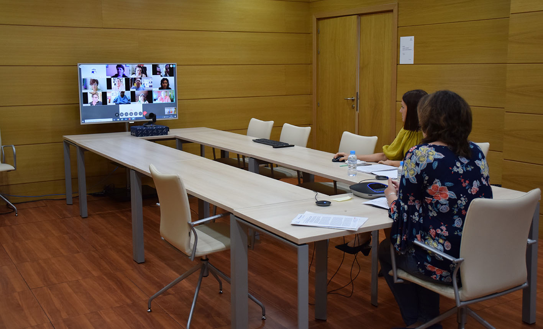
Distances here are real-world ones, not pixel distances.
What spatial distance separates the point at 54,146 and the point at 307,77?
3.57 meters

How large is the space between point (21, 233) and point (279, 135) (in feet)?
12.5

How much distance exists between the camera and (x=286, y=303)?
3.44 m

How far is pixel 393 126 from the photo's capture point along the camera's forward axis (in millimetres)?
6551

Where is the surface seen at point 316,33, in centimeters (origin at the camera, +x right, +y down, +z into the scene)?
(63, -184, 762)

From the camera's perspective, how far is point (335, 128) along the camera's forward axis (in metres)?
7.51

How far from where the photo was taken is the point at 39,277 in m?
3.88

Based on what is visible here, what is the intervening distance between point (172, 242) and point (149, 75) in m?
3.48

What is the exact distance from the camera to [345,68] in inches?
284

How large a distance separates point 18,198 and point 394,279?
4.84m

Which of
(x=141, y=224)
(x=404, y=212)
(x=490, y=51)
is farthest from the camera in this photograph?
(x=490, y=51)

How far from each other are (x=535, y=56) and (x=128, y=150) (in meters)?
3.59

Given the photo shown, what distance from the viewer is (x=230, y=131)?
730cm

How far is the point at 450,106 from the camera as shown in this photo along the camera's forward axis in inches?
98.8

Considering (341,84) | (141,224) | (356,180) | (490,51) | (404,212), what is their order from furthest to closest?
(341,84) → (490,51) → (141,224) → (356,180) → (404,212)

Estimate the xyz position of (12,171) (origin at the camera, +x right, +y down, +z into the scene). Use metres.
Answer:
(-2.86, 0.08, 5.98)

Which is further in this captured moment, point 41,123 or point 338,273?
point 41,123

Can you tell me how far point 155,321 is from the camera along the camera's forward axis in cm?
319

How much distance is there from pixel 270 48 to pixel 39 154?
3289 mm

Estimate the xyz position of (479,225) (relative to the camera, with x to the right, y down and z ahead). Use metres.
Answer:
(0.90, 0.26, 2.34)

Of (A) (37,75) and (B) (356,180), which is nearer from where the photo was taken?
(B) (356,180)

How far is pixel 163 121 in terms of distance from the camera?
681 centimetres

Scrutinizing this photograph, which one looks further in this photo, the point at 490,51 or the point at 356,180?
the point at 490,51
